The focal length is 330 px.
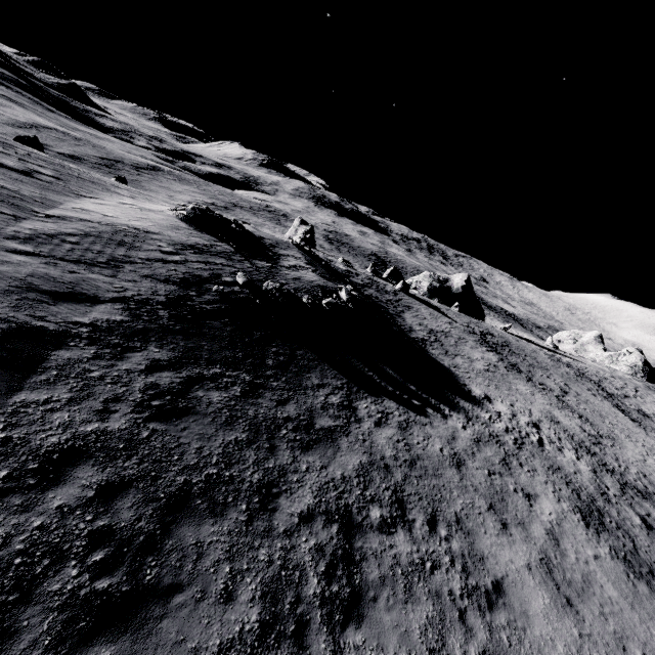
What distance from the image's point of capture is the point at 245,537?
21.5 ft

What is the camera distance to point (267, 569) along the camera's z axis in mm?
6250

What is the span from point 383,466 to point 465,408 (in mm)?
9161

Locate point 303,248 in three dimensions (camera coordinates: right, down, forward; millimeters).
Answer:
(-2191, -7224, 29828)

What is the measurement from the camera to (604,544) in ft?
39.6

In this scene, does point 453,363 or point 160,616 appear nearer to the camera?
point 160,616

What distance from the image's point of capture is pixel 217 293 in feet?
50.2

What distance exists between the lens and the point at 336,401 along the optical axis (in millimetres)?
13047

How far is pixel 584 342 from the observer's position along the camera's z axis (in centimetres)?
7588

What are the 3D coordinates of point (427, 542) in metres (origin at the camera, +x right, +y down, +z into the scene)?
(2.69, 5.80, 8.82)

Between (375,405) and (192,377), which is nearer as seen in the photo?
(192,377)

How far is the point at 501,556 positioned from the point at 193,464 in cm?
909

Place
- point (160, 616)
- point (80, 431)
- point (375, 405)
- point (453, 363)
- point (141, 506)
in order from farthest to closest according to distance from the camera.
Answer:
point (453, 363), point (375, 405), point (80, 431), point (141, 506), point (160, 616)

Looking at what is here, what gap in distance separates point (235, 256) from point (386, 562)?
16607 millimetres

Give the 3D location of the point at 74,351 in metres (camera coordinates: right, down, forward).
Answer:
(-6.59, 0.63, 8.52)

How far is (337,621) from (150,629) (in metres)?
3.26

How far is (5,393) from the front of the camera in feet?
21.4

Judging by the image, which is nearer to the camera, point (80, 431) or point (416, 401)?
point (80, 431)

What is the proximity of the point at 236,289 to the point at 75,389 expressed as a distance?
9611 millimetres

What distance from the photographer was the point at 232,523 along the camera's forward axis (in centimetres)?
667

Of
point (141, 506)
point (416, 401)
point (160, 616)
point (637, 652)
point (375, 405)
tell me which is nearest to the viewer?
point (160, 616)

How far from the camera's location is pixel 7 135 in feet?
156

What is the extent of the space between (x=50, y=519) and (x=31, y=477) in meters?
0.85
